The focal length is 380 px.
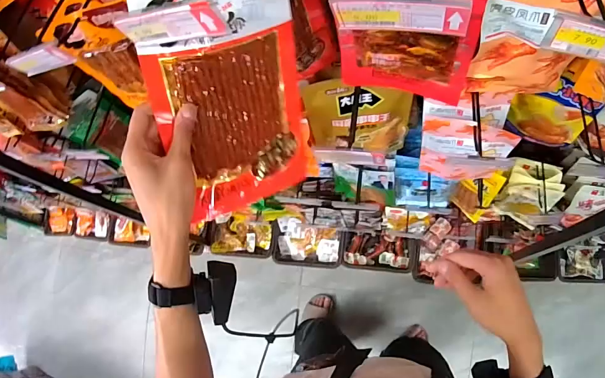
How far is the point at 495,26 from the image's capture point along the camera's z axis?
0.358 metres

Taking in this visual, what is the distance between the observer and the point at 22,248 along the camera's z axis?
190.5cm

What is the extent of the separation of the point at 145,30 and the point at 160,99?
9.1cm

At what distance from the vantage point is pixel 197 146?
0.408 m

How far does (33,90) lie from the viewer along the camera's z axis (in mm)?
578

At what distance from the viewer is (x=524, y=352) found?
0.358 metres

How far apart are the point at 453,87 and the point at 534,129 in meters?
0.410

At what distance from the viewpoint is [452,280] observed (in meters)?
0.429

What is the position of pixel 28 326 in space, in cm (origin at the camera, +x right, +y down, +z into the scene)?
(-177.2, 83.3, 186.6)

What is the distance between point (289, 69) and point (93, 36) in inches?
10.74

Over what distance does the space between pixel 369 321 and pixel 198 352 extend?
1.354 m

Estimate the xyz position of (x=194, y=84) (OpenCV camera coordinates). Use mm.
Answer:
(-113, -109, 379)

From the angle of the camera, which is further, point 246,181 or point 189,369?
point 246,181

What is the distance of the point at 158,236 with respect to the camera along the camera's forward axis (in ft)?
1.193

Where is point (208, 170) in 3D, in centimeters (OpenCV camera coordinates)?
(-10.6, -2.2, 42.5)

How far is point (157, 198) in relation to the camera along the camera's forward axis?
0.356 metres

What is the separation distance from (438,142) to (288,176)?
0.929 ft

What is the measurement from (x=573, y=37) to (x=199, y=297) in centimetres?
42.5

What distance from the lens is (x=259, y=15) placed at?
0.385 metres
